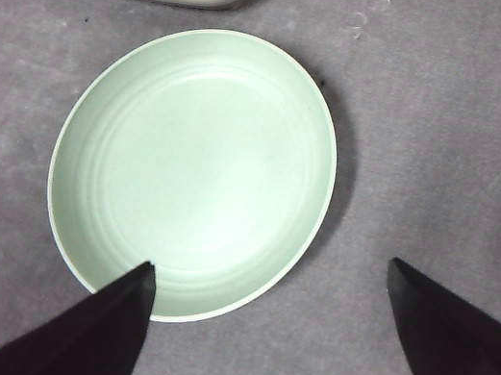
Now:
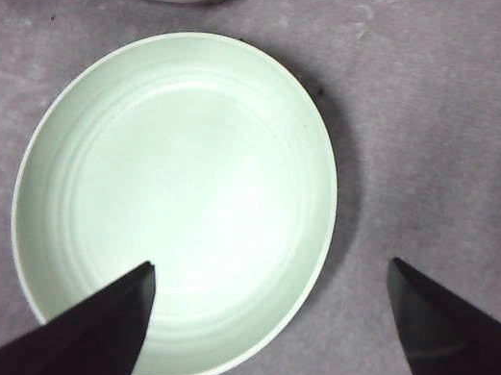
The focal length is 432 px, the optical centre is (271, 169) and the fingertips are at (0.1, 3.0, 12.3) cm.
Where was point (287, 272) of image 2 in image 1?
[291, 230]
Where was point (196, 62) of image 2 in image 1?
[216, 55]
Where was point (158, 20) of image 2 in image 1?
[181, 23]
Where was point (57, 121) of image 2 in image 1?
[88, 106]
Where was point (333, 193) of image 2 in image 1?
[333, 163]
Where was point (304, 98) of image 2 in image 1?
[310, 84]
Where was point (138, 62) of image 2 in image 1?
[164, 54]
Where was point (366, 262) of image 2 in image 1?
[360, 222]
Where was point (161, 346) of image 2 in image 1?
[177, 294]
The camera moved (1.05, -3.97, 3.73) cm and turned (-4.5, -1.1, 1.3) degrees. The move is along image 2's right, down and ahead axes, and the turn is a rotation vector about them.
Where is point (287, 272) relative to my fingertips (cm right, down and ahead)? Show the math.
In image 1: (291, 230)
Lens distortion: small
With the camera's turn undone = (291, 230) rotated by (4.5, 1.1, -1.3) degrees = (300, 195)
Shift in y = 195 − 272 = -77 px
Pixels from centre = 195 − 169 = 26 px
Depth = (focal length × move down − pixels from centre × move ahead) ÷ shift = (432 × (-3.97) − 26 × 3.73) ÷ (-77) = (-1715.04 − 96.98) ÷ (-77) = -1812.02 ÷ (-77) = 23.5 cm
Right of the camera = (x − centre x) × depth ÷ focal length = (287 − 271) × 23.5 ÷ 432 = 0.9 cm
Down from the camera = (y − centre y) × depth ÷ focal length = (272 − 169) × 23.5 ÷ 432 = 5.6 cm
Offset = (right, down, depth) − fingertips = (0.9, 5.6, 23.5) − (0.1, 3.0, 12.3) = (0.8, 2.6, 11.2) cm
If I closed now, would that point be between the fingertips? no
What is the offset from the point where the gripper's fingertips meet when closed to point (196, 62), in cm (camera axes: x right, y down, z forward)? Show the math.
In image 1: (216, 55)
Lens distortion: small
With the camera's turn undone = (216, 55) rotated by (4.5, 1.1, -1.3) degrees = (220, 19)
Shift in y = 19 − 62 = -43 px
Pixels from centre = 19 − 169 = -150 px
Depth = (focal length × move down − pixels from centre × move ahead) ÷ shift = (432 × (-3.97) − (-150) × 3.73) ÷ (-43) = (-1715.04 − (-559.5)) ÷ (-43) = -1155.54 ÷ (-43) = 26.9 cm
Right of the camera = (x − centre x) × depth ÷ focal length = (196 − 271) × 26.9 ÷ 432 = -4.7 cm
Down from the camera = (y − centre y) × depth ÷ focal length = (62 − 169) × 26.9 ÷ 432 = -6.7 cm
Offset = (right, down, depth) − fingertips = (-4.7, -6.7, 26.9) − (0.1, 3.0, 12.3) = (-4.8, -9.7, 14.6) cm
If I closed now, would that point be between the fingertips? no
